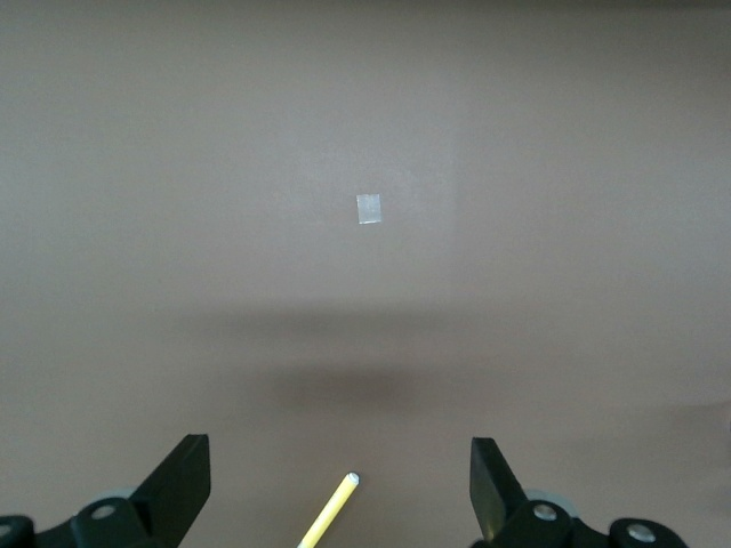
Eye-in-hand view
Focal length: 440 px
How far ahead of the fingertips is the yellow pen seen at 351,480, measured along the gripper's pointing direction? approx. 305 mm
